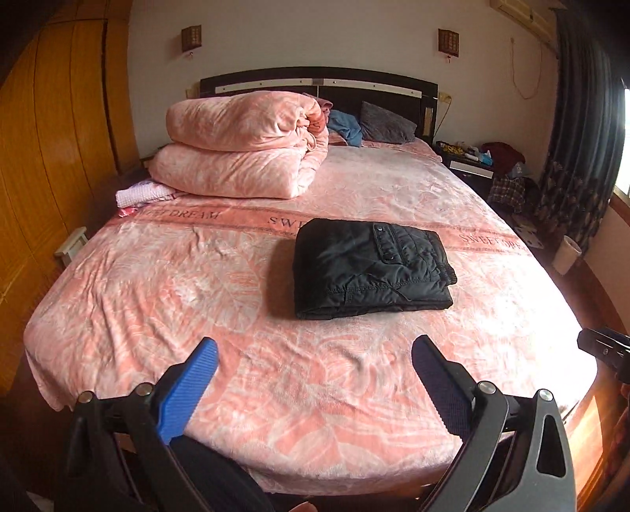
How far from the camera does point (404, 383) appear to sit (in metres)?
0.343

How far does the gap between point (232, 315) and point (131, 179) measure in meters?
2.239

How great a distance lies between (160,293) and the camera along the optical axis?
47.1 centimetres

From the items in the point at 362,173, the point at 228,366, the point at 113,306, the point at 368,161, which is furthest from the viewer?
the point at 368,161

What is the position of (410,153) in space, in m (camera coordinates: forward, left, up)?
(1.427, -0.654, 0.775)

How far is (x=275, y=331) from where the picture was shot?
16.66 inches

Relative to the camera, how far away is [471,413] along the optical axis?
0.059 m

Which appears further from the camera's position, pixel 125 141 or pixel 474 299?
pixel 125 141

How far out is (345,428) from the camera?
0.285 m

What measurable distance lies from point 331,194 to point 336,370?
65.2cm

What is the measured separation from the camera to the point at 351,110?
1.621 metres

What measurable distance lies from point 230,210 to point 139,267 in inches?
13.73

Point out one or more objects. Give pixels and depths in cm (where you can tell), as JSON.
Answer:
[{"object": "wooden wardrobe", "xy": [51, 130]}, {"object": "headboard", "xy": [315, 81], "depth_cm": 149.6}, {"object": "pants", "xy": [372, 268], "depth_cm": 44.4}, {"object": "nightstand", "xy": [469, 164], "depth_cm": 154.2}, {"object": "blue garment", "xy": [347, 126], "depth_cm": 143.6}, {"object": "folded pink duvet", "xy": [244, 146], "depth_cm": 72.9}]

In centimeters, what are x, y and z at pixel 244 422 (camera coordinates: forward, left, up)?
(28.1, 9.9, -21.9)

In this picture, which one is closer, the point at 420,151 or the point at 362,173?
the point at 362,173

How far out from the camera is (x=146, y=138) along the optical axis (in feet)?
5.817

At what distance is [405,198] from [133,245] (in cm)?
97.5

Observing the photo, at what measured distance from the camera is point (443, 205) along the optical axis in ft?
2.747
